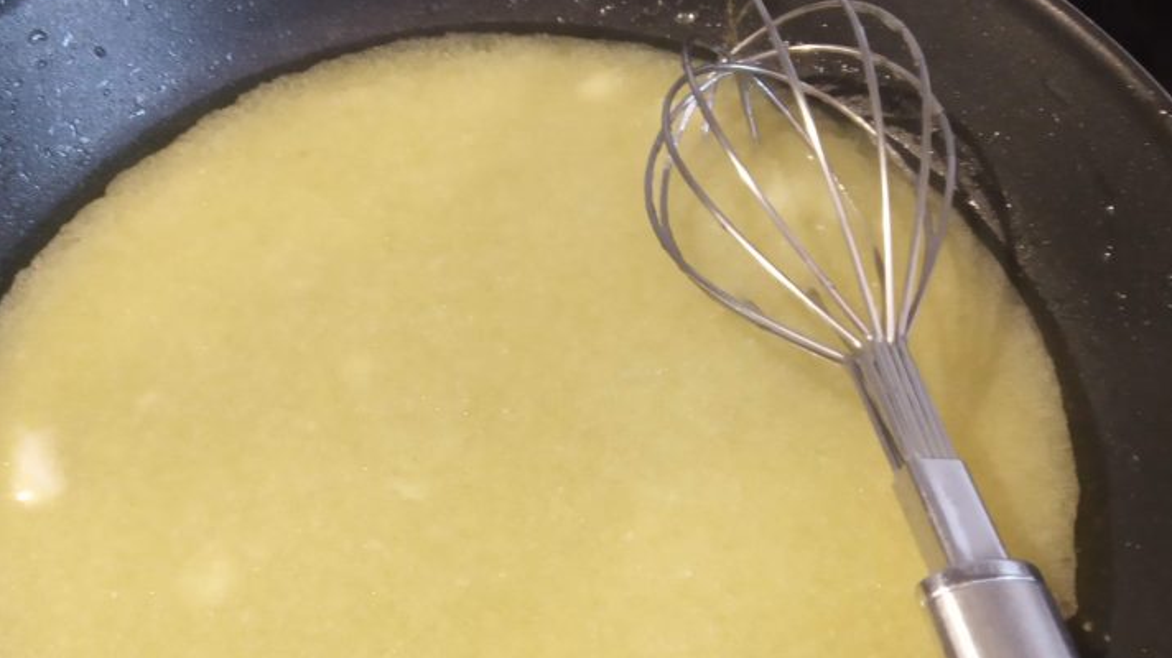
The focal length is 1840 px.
[request] From where this photo was taken, how far away is the yellow sauce? Tell me briefly.
[reply] I'd say 35.0 cm.
[request] Give an estimate of the overall length of the whisk ferrule. Tell me briefly.
[reply] Estimated 4.1 cm.
[request] the whisk ferrule how wide
Tell me briefly.
[reply] Looks like 1.1 cm.
[request] Find which of the whisk wire loop and the whisk ferrule lies farther from the camera. Tell me briefly.
[reply] Farther: the whisk wire loop
